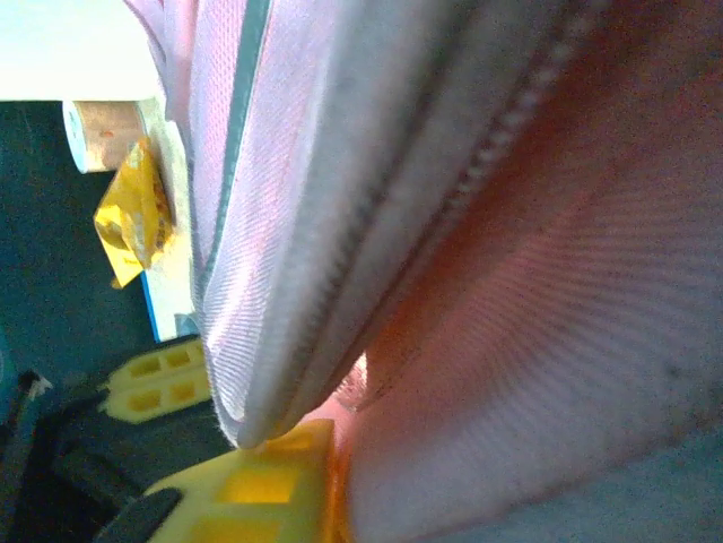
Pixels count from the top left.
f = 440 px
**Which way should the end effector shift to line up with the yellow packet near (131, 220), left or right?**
left

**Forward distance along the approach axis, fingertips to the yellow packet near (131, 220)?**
35.4 cm

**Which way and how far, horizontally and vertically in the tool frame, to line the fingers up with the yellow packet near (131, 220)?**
left 23.7 cm, then down 7.3 cm

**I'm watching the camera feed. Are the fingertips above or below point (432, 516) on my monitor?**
above

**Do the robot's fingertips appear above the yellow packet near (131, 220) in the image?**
no

